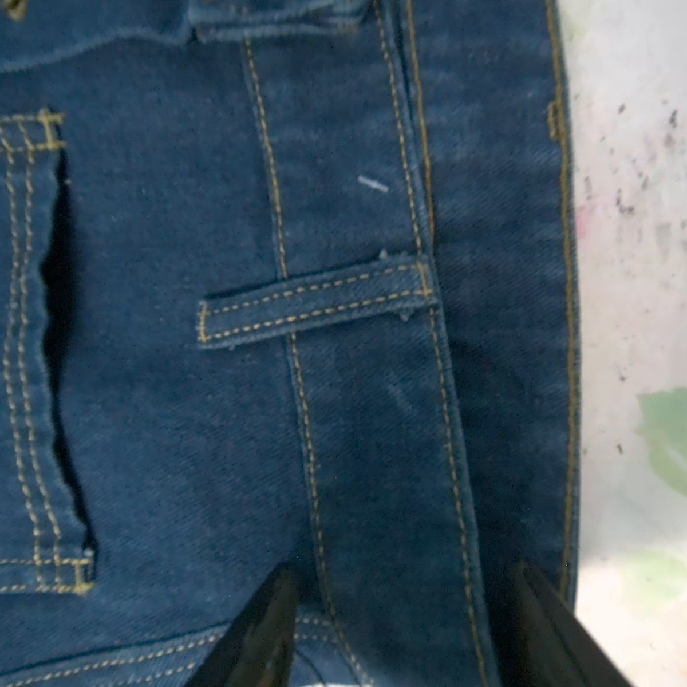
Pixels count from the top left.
How far left or right of the fingertips is the denim @ [207, 304]? -> left: 4.9 cm
Is it an upward or downward move in the gripper's image to point at the denim @ [207, 304]? -> up
How far does the hand need to go straight ahead to be even with the denim @ [207, 304]? -> roughly 3.1 cm
